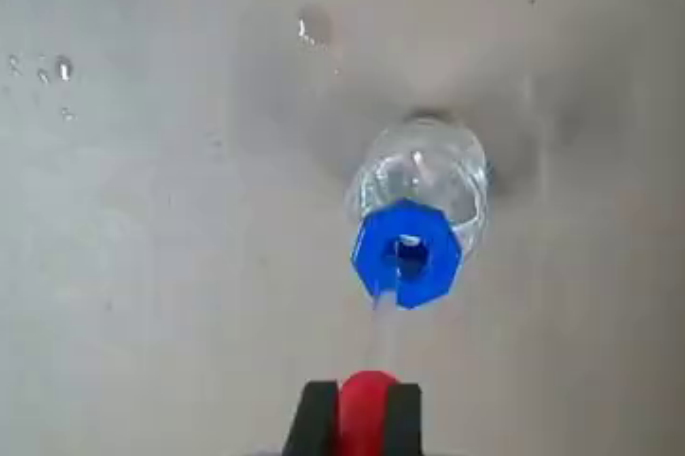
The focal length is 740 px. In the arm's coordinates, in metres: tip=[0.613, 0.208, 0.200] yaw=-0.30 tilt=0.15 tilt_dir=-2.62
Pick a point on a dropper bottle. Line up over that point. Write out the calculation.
Dropper bottle: pixel (417, 201)
Going straight down, the gripper lands at: (410, 262)
Offset right in the picture: about 0.001 m
Offset up in the picture: about 0.019 m
Picture right, in the arm's axes = (cos(yaw), sin(yaw)) = (cos(-0.30), sin(-0.30)) = (0.955, -0.296)
Picture up, in the arm's axes = (-sin(yaw), cos(yaw)) = (0.296, 0.955)
Move = offset right * picture right + offset up * picture up = 0.001 * (0.955, -0.296) + 0.019 * (0.296, 0.955) = (0.007, 0.018) m
New position = tip + move = (0.613, 0.208) + (0.007, 0.018) = (0.620, 0.226) m
Distance to move = sqrt(0.007^2 + 0.018^2) = 0.019 m
Already lined up (within 0.02 m)? 0.019 < 0.02, so yes
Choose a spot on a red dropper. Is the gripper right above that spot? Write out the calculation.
Red dropper: pixel (360, 432)
Going straight down, the gripper lands at: (410, 262)
Offset right in the picture: about 0.001 m
Offset up in the picture: about 0.003 m
Picture right, in the arm's axes = (cos(yaw), sin(yaw)) = (cos(-0.30), sin(-0.30)) = (0.955, -0.296)
Picture up, in the arm's axes = (-sin(yaw), cos(yaw)) = (0.296, 0.955)
Move = offset right * picture right + offset up * picture up = 0.001 * (0.955, -0.296) + 0.003 * (0.296, 0.955) = (0.002, 0.003) m
New position = tip + move = (0.613, 0.208) + (0.002, 0.003) = (0.615, 0.211) m
Distance to move = sqrt(0.002^2 + 0.003^2) = 0.004 m
Lined up (within 0.02 m)? 0.004 < 0.02, so yes
